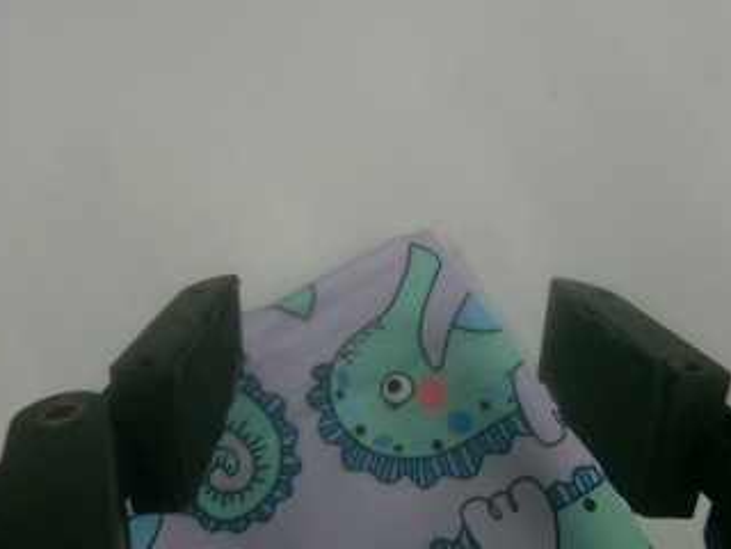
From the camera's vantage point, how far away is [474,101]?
0.576ft

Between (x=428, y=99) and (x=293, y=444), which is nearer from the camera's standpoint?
(x=293, y=444)

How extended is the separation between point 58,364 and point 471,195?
148 mm

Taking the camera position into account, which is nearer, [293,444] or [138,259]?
[293,444]

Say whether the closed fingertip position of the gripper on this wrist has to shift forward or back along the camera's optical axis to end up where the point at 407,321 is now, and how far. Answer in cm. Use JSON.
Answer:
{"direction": "forward", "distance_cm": 2.9}

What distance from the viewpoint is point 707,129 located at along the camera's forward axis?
0.162 meters

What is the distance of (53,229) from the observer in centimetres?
17.6

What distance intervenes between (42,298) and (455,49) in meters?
0.173

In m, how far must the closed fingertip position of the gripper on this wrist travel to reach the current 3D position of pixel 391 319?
0.029

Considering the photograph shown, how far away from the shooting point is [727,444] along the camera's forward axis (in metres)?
0.067

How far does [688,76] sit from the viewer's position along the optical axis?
17.0 cm

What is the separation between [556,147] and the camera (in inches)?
6.55

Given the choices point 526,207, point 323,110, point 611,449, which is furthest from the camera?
point 323,110

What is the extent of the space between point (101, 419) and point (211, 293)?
0.102 feet

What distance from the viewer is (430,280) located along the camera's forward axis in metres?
0.145

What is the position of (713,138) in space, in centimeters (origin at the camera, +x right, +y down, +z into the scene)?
(11.1, -4.3, 16.1)

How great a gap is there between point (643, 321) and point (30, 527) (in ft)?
0.286

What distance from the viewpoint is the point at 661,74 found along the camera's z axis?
0.171 m

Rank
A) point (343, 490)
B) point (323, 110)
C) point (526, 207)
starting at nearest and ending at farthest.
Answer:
point (343, 490) → point (526, 207) → point (323, 110)

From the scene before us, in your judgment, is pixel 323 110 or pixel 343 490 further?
pixel 323 110

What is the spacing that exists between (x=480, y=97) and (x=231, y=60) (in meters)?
0.096

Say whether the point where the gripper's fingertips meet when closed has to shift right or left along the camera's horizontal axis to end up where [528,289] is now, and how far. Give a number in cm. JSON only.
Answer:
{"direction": "right", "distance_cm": 4.5}

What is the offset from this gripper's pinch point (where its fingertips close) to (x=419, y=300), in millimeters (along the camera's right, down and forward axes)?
(11, 1, 31)

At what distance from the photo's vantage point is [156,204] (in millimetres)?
175

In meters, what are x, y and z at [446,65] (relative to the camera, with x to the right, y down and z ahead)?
(0.029, -0.076, 0.181)

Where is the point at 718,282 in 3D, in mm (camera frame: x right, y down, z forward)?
(102, 2, 146)

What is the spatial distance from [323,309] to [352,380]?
0.021m
